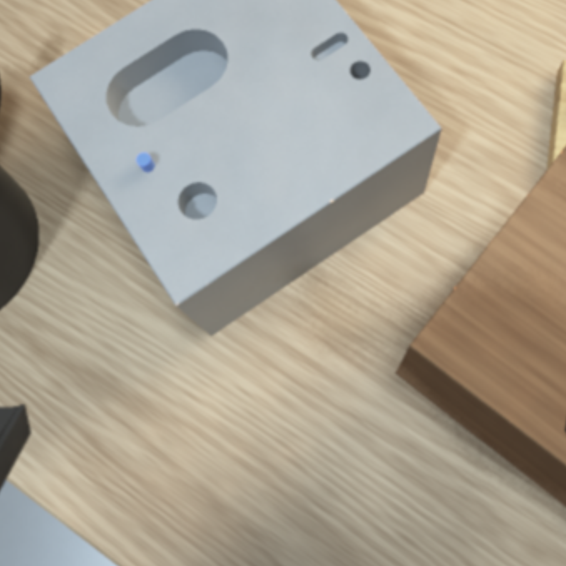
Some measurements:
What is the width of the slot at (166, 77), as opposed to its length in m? 0.03 m
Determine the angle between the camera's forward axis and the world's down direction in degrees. 15°
